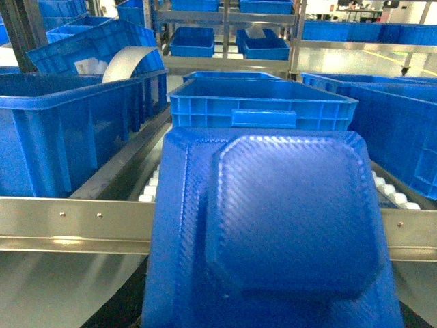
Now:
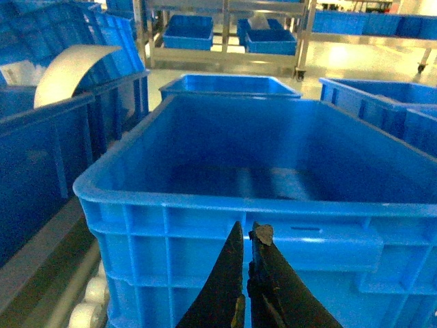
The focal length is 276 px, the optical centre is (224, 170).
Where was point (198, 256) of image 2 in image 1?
[219, 126]
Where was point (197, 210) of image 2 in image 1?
[219, 101]
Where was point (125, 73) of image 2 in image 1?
[154, 69]
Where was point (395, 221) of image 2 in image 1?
[302, 106]
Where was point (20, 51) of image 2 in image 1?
[90, 52]
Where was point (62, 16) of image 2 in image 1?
[119, 28]
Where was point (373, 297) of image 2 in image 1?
hidden
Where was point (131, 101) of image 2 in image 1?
[156, 90]
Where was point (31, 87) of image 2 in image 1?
[97, 75]
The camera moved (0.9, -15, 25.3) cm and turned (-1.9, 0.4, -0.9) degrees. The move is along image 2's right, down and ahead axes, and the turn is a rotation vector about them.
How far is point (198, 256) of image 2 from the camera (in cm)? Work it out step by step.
Match in image 1: (219, 126)
Lens distortion: small
Corrected for the turn = (219, 126) rotated by (1.9, -0.4, 0.9) degrees = (218, 116)
Disparity in y = 116 - 256 = -140 px
Pixels from centre = 116 - 170 = -54 px
Depth = (focal length × move down - pixels from centre × move ahead) / disparity = (276 × (-15) - (-54) × 25.3) / (-140) = (-4140 - (-1366.2)) / (-140) = -2773.8 / (-140) = 19.8 cm
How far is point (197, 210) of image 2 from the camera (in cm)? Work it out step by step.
Match in image 1: (219, 101)
Lens distortion: small
Corrected for the turn = (219, 101) rotated by (1.9, -0.4, 0.9) degrees = (218, 91)
Disparity in y = 91 - 210 = -119 px
Pixels from centre = 91 - 170 = -79 px
Depth = (focal length × move down - pixels from centre × move ahead) / disparity = (276 × (-15) - (-79) × 25.3) / (-119) = (-4140 - (-1998.7)) / (-119) = -2141.3 / (-119) = 18.0 cm
